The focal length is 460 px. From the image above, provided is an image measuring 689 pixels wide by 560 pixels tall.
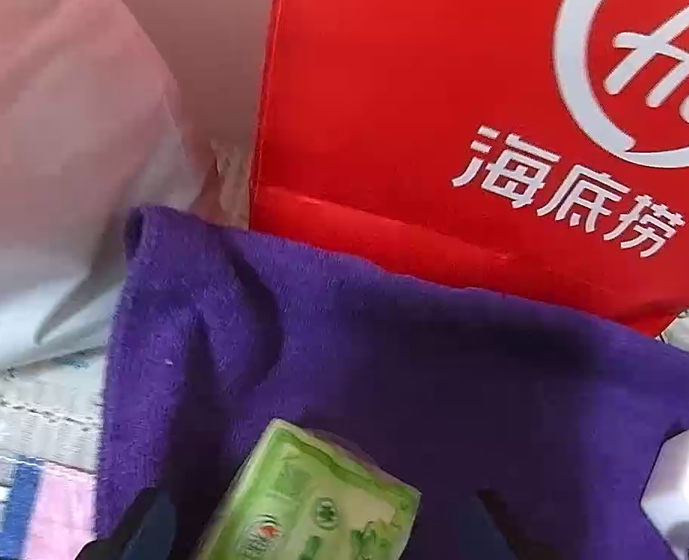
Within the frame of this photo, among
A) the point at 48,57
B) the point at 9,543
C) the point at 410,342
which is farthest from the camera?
the point at 410,342

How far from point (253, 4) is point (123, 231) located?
135mm

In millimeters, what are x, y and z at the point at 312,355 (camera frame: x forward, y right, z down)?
(177, -12, 29)

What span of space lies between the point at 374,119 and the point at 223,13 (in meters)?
0.122

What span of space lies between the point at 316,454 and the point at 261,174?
0.319ft

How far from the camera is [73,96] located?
0.098 metres

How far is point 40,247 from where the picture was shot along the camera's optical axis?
0.110 m

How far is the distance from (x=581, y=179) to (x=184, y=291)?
0.445 feet

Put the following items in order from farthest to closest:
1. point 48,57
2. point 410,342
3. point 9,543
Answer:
1. point 410,342
2. point 9,543
3. point 48,57

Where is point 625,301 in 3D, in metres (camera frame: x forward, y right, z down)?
(0.188, 0.131, 0.004)

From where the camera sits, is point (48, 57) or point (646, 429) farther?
point (646, 429)

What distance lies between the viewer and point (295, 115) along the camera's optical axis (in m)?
0.139

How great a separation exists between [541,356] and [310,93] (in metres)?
0.146

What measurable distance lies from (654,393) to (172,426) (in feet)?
0.777

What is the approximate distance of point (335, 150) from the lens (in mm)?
149

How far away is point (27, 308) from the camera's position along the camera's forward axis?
0.120m

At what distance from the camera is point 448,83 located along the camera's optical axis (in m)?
0.124

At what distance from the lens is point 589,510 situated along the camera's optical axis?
169mm

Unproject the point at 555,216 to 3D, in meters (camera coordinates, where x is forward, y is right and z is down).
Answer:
(0.157, 0.077, -0.026)

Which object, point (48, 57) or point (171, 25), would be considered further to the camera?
point (171, 25)

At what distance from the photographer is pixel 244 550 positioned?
0.109 meters

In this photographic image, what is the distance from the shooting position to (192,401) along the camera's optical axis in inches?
5.13

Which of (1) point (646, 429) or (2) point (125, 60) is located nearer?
(2) point (125, 60)
